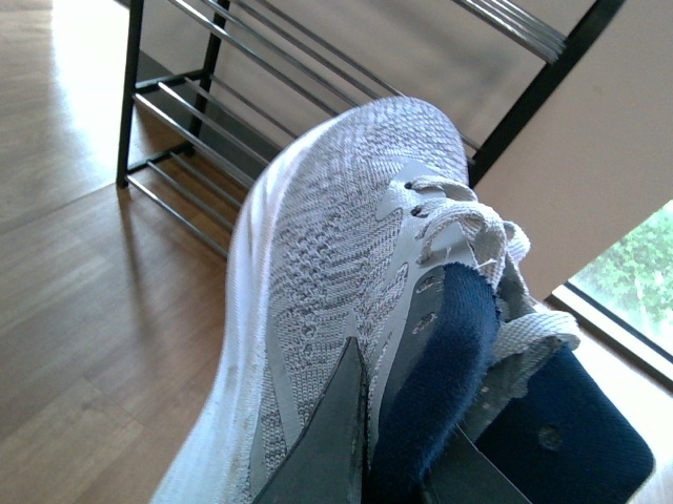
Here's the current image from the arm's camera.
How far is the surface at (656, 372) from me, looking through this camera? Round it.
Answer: About 110 cm.
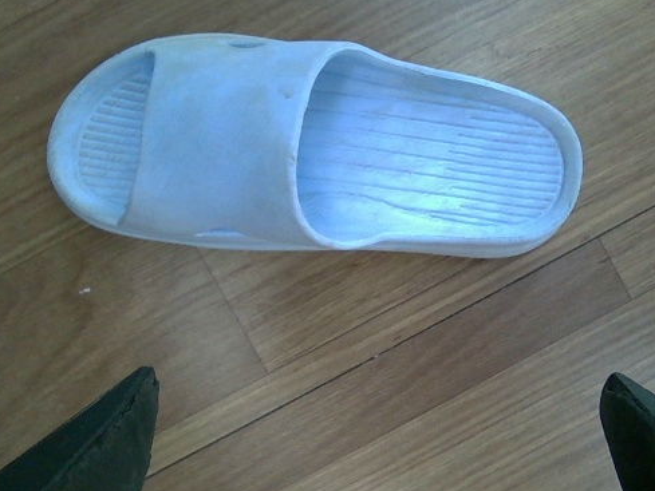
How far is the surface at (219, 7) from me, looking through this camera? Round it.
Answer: About 27 cm.
